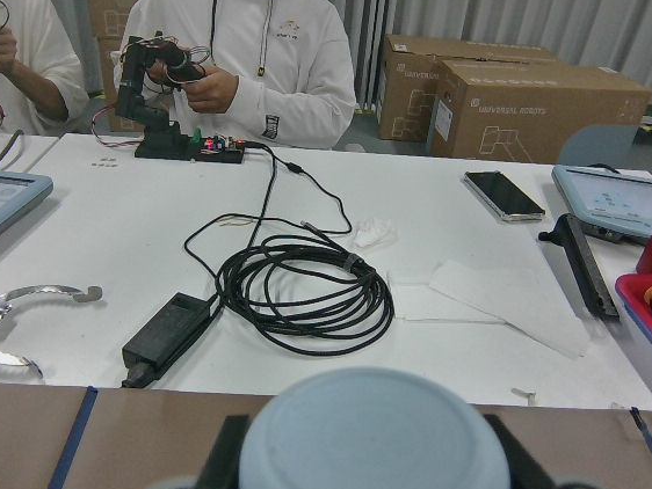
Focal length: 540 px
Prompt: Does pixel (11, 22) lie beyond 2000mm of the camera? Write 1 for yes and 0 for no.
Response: 0

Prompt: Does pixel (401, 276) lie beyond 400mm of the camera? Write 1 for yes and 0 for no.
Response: 1

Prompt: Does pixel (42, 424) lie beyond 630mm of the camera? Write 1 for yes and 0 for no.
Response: 0

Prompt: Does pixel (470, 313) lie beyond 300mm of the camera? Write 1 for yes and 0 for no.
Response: 1

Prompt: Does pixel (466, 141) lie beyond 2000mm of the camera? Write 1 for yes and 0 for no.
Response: 1

